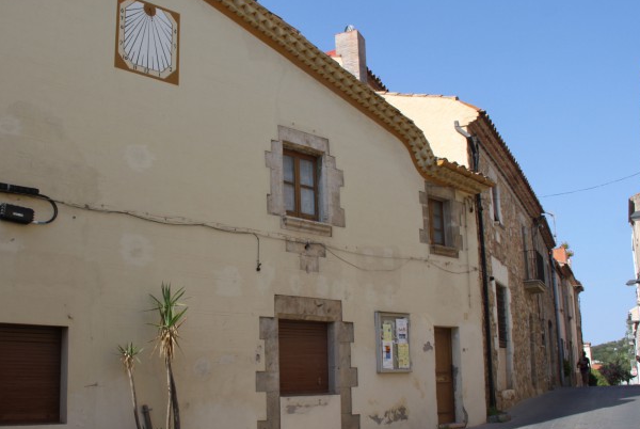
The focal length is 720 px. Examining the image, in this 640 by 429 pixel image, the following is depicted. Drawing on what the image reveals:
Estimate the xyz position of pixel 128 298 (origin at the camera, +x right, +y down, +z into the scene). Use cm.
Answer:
(-221, 97, 819)

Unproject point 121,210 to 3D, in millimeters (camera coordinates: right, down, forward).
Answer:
(-2335, -44, 8344)

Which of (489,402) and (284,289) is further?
(489,402)

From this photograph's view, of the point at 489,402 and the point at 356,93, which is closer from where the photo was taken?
the point at 356,93

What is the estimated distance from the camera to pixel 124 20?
9.00 m

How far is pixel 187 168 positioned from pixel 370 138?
4025 mm

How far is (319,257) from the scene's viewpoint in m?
10.6

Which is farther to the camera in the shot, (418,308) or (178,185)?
(418,308)

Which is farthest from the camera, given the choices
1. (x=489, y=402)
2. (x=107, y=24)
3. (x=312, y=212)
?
(x=489, y=402)

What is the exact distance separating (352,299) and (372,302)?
1.59 feet

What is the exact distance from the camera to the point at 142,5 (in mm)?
9246

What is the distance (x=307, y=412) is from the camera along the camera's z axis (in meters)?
9.82

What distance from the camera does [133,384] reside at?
310 inches

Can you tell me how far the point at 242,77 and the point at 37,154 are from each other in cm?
344

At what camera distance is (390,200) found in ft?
40.3

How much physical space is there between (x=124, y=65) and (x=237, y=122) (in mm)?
1824

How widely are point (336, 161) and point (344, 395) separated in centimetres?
361

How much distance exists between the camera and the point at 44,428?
23.5 feet

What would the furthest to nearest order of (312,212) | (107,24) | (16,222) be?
1. (312,212)
2. (107,24)
3. (16,222)

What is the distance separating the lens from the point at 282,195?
34.0ft

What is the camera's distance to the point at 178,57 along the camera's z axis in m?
9.50

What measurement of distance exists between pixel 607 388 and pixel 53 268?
733 inches

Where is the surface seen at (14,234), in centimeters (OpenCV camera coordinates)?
(-321, 21, 740)
